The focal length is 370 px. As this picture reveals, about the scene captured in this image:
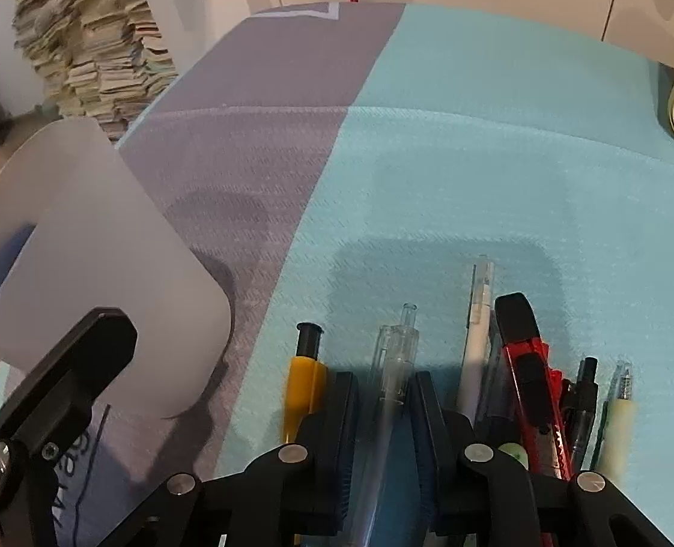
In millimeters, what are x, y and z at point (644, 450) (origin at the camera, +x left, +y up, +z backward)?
(-114, -67, -91)

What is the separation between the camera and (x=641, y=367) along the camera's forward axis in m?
0.11

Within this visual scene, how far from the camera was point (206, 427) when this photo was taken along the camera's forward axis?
0.13 meters

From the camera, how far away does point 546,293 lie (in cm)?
13.0

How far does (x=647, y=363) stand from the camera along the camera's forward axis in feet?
0.35

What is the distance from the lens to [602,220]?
0.14 metres

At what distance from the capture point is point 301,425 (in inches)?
3.64

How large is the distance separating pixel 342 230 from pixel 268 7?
0.58 metres

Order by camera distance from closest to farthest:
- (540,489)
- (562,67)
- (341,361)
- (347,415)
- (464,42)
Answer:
(540,489)
(347,415)
(341,361)
(562,67)
(464,42)

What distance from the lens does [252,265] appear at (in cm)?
16.0

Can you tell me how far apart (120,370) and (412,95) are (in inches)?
7.98

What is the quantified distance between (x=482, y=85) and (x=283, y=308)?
181 mm

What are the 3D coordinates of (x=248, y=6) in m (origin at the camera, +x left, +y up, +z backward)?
(0.157, 0.430, -0.474)

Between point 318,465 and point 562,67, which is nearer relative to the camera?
point 318,465

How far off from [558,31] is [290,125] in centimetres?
25.9

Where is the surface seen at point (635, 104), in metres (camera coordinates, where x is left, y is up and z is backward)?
(-0.206, 0.126, -0.178)

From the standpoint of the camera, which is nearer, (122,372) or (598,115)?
(122,372)

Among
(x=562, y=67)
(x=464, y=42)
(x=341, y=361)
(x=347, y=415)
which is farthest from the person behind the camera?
(x=464, y=42)

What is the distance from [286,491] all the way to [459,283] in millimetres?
102

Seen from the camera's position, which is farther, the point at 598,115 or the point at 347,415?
the point at 598,115

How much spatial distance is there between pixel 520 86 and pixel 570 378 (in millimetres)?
183

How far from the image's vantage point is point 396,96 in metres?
0.20

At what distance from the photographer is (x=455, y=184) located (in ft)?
0.53
